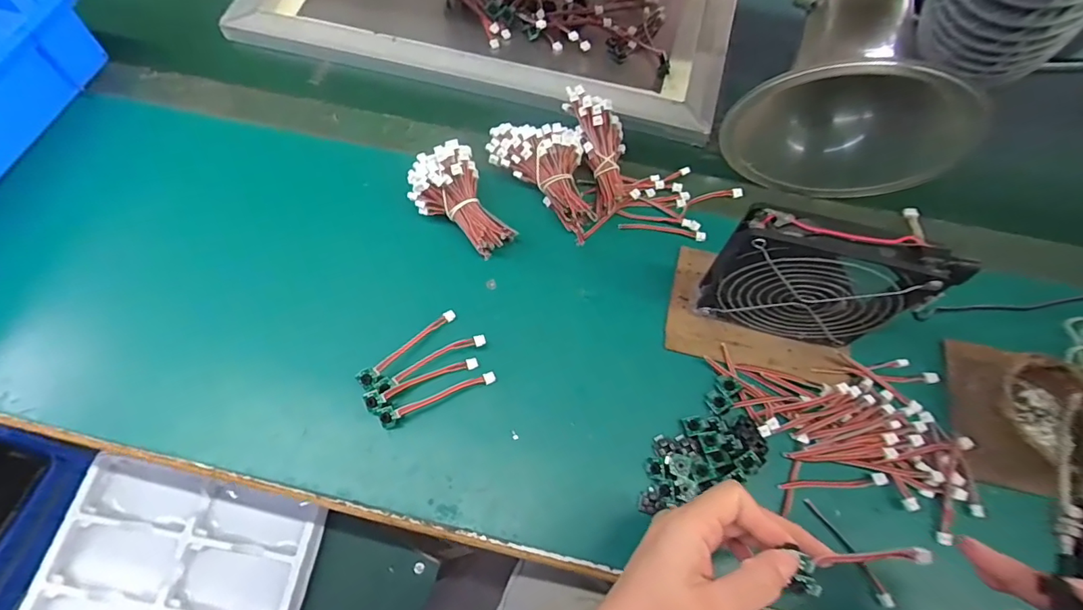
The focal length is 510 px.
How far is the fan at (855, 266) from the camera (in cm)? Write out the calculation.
Endpoints: (734, 230), (968, 280)
Physical size ≈ 16.9 cm
Size in pixels = √((968 - 734)² + (280 - 230)²) = 239 px
Depth = focal length · physical size / size in pixels = 510 · 16.9 / 239 = 36.1 cm
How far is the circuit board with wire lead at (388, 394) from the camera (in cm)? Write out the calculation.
Endpoints: (364, 403), (478, 365)
Physical size ≈ 9.0 cm
Size in pixels = √((478 - 364)² + (403 - 365)²) = 120 px
Depth = focal length · physical size / size in pixels = 510 · 9.0 / 120 = 38.2 cm
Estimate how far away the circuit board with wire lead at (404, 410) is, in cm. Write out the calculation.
Endpoints: (380, 421), (494, 372)
Physical size ≈ 9.3 cm
Size in pixels = √((494 - 380)² + (421 - 372)²) = 124 px
Depth = focal length · physical size / size in pixels = 510 · 9.3 / 124 = 38.2 cm
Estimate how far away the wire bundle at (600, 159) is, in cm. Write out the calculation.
Endpoints: (574, 85), (612, 210)
Physical size ≈ 11.8 cm
Size in pixels = √((612 - 574)² + (210 - 85)²) = 131 px
Depth = focal length · physical size / size in pixels = 510 · 11.8 / 131 = 45.9 cm
